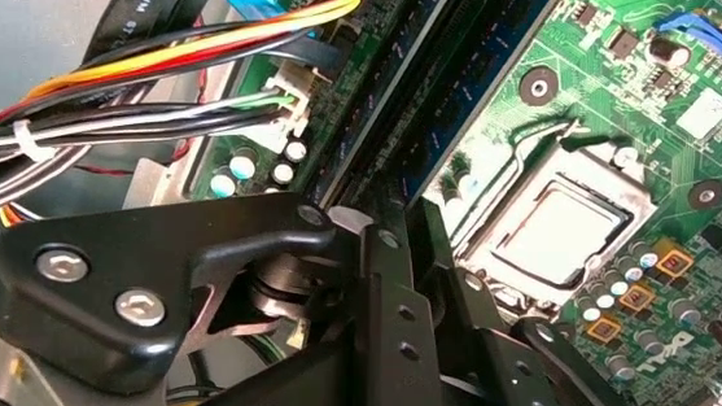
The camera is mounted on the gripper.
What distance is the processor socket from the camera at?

6.9 inches.

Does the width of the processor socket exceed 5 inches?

No.

